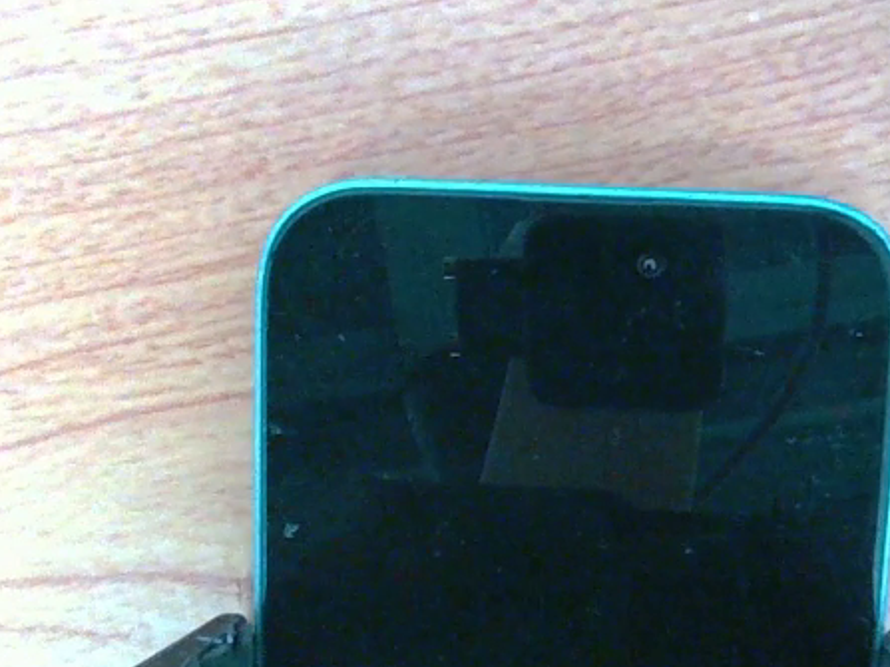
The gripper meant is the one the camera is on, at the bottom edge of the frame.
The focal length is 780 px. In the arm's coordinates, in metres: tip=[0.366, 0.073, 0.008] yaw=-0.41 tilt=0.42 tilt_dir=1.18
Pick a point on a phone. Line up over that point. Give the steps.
Phone: pixel (578, 429)
Going straight down, the gripper lands at: (564, 655)
Offset right in the image: about 0.002 m
Offset up in the image: about 0.029 m
Image right, in the arm's axes = (cos(yaw), sin(yaw)) = (cos(-0.41), sin(-0.41)) = (0.917, -0.399)
Image up, in the arm's axes = (-sin(yaw), cos(yaw)) = (0.399, 0.917)
Move = offset right * image right + offset up * image up = 0.002 * (0.917, -0.399) + 0.029 * (0.399, 0.917) = (0.013, 0.026) m
Goal = tip + move = (0.366, 0.073) + (0.013, 0.026) = (0.379, 0.099) m
Distance to move = sqrt(0.013^2 + 0.026^2) = 0.029 m
Lined up before moving (within 0.02 m)? 0.029 >= 0.02, so no
